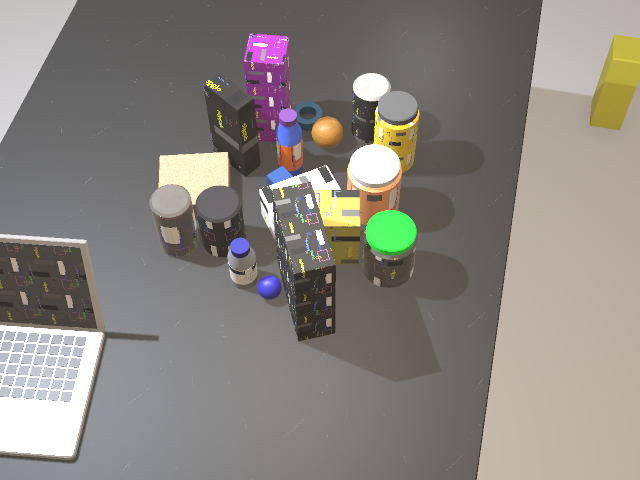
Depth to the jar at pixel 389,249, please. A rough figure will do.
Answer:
145 cm
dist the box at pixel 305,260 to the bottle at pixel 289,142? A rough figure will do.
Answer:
33 cm
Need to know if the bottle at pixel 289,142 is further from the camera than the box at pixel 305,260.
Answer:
yes
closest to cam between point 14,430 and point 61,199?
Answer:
point 14,430
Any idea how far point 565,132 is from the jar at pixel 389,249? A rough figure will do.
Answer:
157 cm
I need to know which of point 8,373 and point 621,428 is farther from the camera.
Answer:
point 621,428
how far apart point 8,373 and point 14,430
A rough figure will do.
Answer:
10 cm
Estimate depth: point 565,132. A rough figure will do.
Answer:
284 cm
